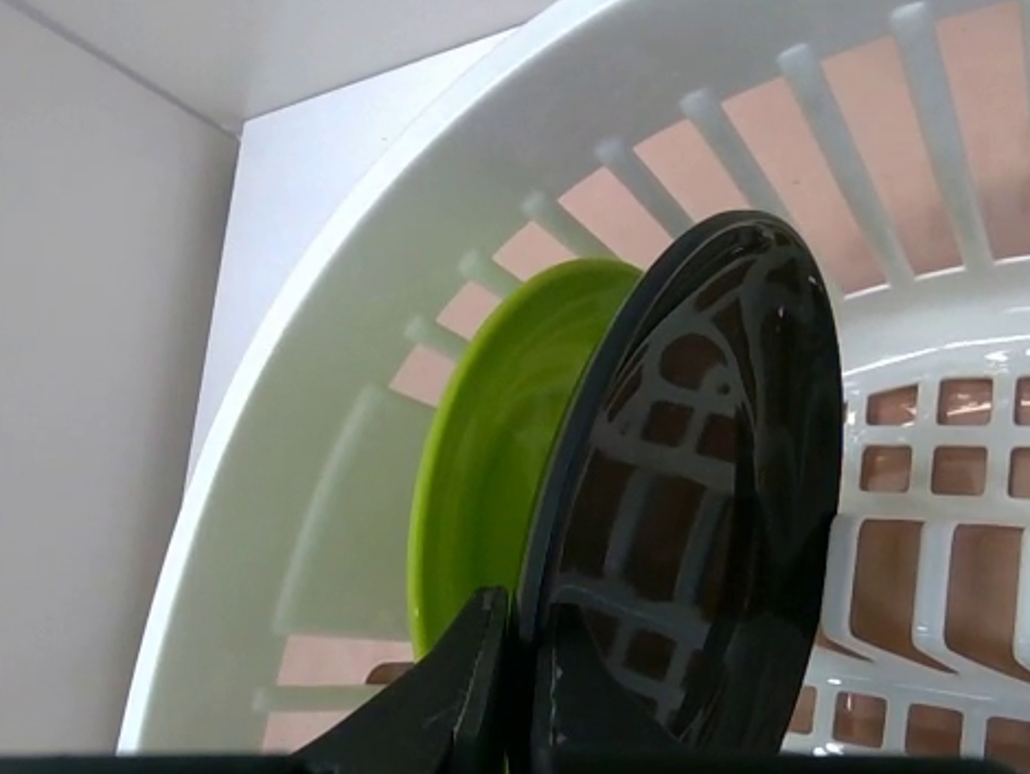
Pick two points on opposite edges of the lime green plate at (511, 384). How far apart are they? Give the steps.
Real span ~ 9.8 cm
Edge pixels: (416, 650), (571, 261)
Span in the image = sqrt((571 - 416)**2 + (650 - 261)**2) = 419 px
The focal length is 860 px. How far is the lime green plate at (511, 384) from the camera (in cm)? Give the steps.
Distance from the camera = focal length * real span / span in the image = 860 * 9.8 / 419 = 20.1 cm
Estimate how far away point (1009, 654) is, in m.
0.226
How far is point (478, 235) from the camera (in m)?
0.210
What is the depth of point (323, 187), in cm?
46.4
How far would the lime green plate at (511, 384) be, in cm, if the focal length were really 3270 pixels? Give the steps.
Distance from the camera = focal length * real span / span in the image = 3270 * 9.8 / 419 = 76.5 cm
